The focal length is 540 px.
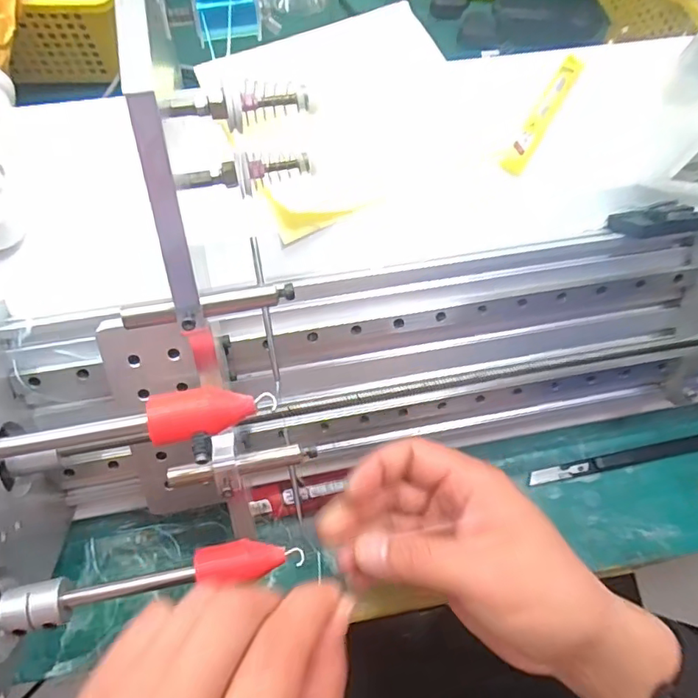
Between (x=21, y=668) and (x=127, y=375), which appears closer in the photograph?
(x=127, y=375)

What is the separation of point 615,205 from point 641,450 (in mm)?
182

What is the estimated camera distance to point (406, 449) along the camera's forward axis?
0.293 meters

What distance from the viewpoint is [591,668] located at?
26.6 centimetres

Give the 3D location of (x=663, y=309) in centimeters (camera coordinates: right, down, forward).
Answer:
(20.2, -2.5, 35.9)

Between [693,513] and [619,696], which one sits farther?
[693,513]

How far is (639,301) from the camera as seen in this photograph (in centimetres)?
36.2

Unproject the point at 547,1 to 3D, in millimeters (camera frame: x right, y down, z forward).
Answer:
(210, -370, 588)

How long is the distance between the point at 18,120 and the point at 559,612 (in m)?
0.375

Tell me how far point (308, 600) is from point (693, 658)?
0.194 metres

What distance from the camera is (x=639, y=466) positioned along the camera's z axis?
0.401 metres

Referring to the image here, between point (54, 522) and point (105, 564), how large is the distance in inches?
2.37

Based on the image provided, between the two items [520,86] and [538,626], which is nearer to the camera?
[538,626]

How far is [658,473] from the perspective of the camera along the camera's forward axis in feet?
1.312

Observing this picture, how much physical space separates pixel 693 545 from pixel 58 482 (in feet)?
1.379

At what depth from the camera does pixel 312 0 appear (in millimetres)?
482

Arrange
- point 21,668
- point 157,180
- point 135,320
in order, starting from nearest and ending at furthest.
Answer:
point 157,180
point 135,320
point 21,668

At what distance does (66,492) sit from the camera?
0.326 m

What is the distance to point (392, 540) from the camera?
0.895 ft

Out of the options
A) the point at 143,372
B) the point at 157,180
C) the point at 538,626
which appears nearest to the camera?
the point at 157,180

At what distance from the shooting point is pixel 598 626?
0.842ft

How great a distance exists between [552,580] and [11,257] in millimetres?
322

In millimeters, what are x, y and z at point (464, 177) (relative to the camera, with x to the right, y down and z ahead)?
(73, -108, 347)
